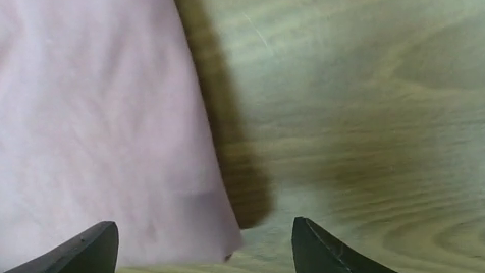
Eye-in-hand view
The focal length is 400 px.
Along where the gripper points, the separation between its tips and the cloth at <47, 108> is 0.08 m.
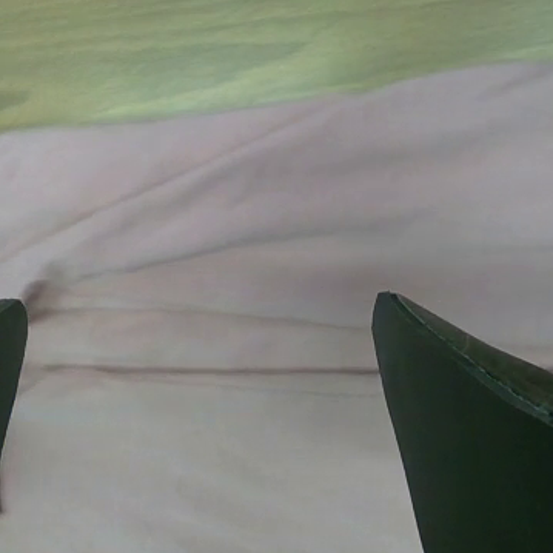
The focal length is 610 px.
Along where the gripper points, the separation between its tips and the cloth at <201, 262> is 0.08 m.
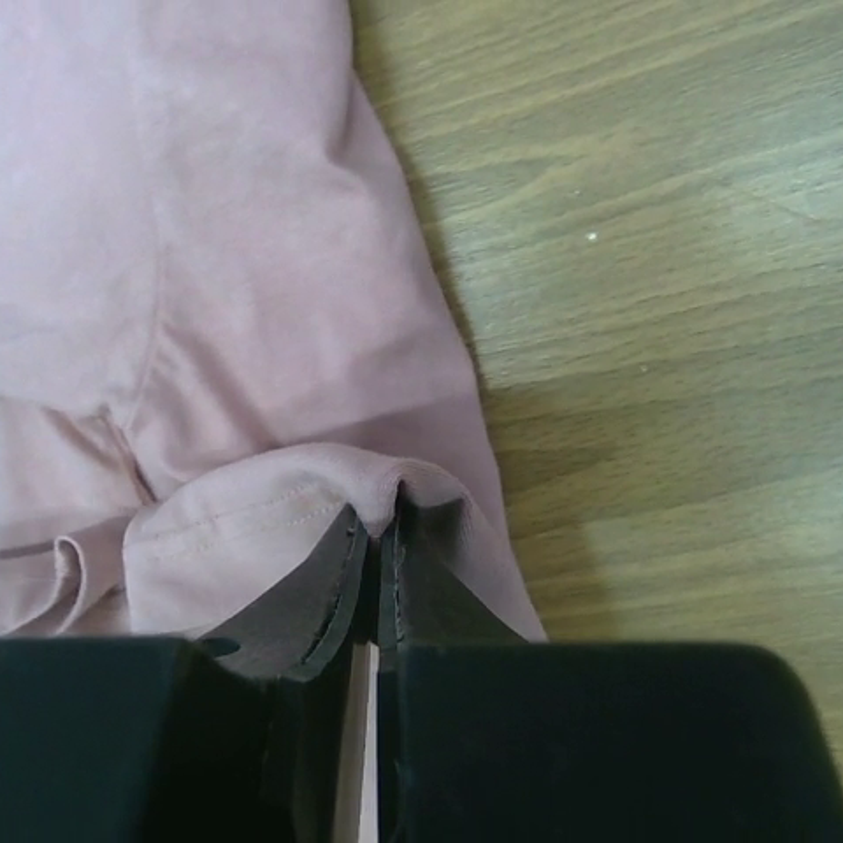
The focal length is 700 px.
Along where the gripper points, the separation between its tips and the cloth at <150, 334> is 0.06 m.
